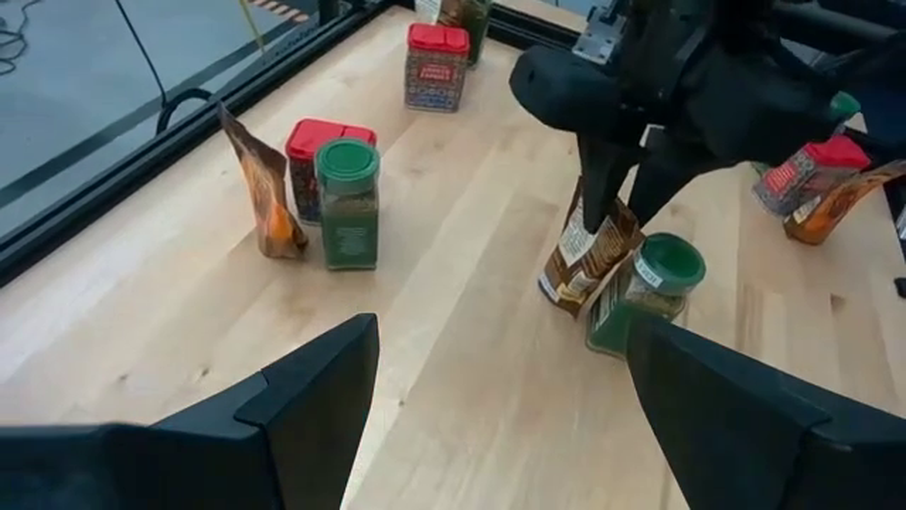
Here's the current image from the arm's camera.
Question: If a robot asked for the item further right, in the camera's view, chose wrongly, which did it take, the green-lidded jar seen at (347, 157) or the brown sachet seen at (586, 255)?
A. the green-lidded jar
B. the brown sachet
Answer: A

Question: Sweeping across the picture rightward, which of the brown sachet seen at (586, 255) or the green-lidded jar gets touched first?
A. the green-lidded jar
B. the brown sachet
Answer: A

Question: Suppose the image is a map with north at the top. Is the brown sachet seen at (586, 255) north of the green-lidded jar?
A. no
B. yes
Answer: A

